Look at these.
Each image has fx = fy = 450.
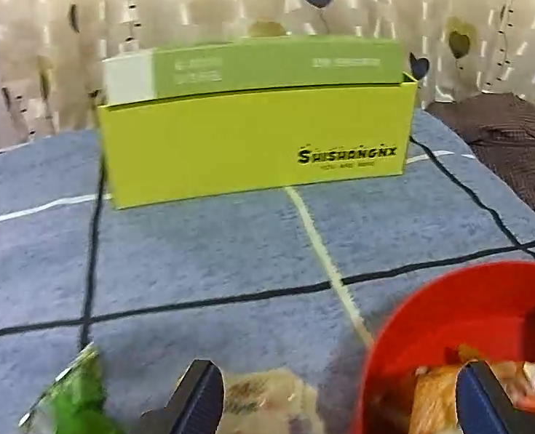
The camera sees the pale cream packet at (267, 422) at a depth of 198 millimetres.
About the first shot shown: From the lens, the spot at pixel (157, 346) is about 257 millimetres away.
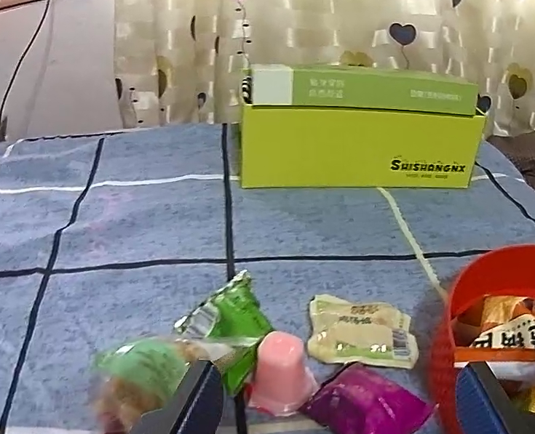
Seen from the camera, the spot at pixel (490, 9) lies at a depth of 681 millimetres.
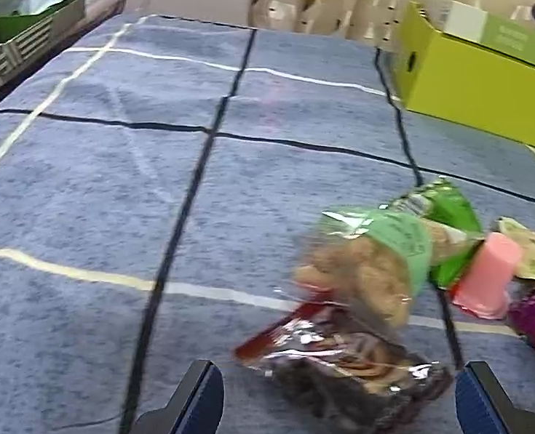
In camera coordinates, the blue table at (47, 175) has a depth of 287 millimetres.
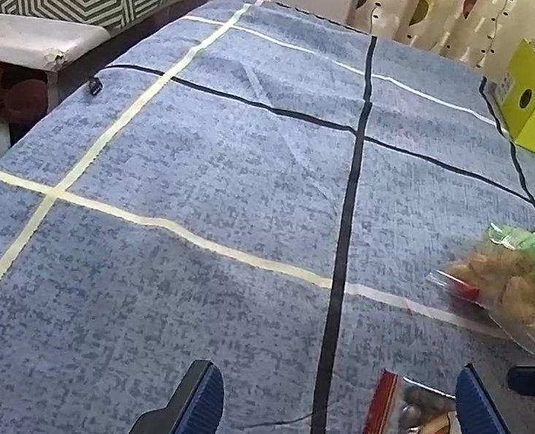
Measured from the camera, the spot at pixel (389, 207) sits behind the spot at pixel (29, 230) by 81 millimetres.
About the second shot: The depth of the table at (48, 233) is 407 millimetres.
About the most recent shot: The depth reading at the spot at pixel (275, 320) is 203 millimetres.
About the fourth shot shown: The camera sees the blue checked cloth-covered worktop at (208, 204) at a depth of 250 millimetres.
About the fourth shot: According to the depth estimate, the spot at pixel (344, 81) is 422 millimetres from the camera.
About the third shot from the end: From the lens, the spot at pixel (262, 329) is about 278 millimetres away.
